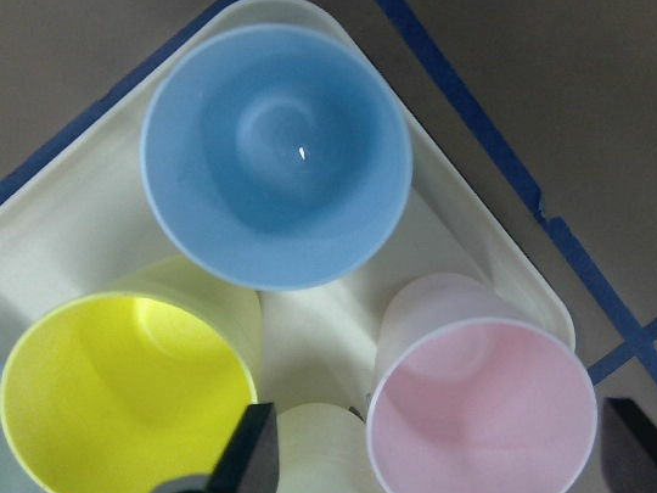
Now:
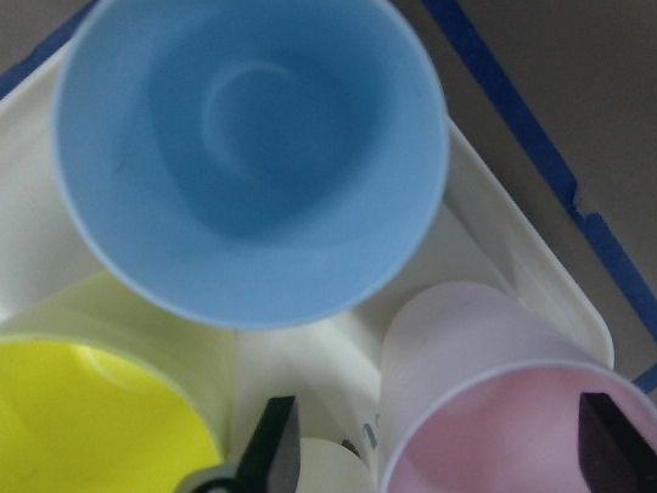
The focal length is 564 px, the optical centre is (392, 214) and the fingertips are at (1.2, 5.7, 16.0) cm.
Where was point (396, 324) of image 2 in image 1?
[390, 309]
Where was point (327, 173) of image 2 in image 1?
[333, 184]
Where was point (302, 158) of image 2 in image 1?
[313, 172]
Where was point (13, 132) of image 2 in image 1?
[95, 153]
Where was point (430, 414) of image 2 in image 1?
[409, 366]
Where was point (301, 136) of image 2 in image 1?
[312, 156]
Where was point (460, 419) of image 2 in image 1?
[438, 378]
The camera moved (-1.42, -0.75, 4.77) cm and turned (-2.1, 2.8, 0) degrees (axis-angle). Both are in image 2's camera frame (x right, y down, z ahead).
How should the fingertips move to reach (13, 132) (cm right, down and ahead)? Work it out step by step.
Match in image 1: (95, 153)
Lens distortion: small
Corrected for the turn = (95, 153) rotated by (2.1, -2.8, 0) degrees = (57, 130)
Parallax in x = 57 - 13 = 44 px
Pixels from centre = 57 - 392 = -335 px
Depth = (focal length * move right - pixels from centre * move ahead) / parallax = (564 * (-1.42) - (-335) * 4.77) / 44 = (-800.88 - (-1597.95)) / 44 = 797.07 / 44 = 18.1 cm
Right of the camera = (x - centre x) * depth / focal length = (13 - 392) * 18.1 / 564 = -12.2 cm
Down from the camera = (y - centre y) * depth / focal length = (132 - 214) * 18.1 / 564 = -2.6 cm
From the fingertips = (right, down, depth) - fingertips = (-12.2, -2.6, 18.1) - (1.2, 5.7, 16.0) = (-13.4, -8.3, 2.1) cm
Is that point where the fingertips would close? no
